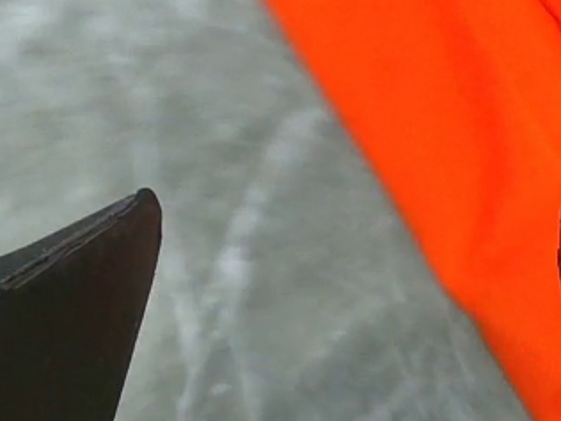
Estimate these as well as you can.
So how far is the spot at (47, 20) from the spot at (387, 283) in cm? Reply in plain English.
Around 21.2 cm.

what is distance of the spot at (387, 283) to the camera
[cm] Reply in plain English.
34.7 cm or so.

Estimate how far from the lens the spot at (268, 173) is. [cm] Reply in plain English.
Estimated at 35.0 cm.

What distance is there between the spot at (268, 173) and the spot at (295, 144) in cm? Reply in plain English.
approx 2.0 cm

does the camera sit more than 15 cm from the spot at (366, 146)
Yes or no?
yes

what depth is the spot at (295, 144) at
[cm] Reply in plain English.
It's about 35.4 cm away.

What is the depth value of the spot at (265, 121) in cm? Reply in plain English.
Approximately 35.5 cm.

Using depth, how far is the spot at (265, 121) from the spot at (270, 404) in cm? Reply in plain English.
~13.5 cm

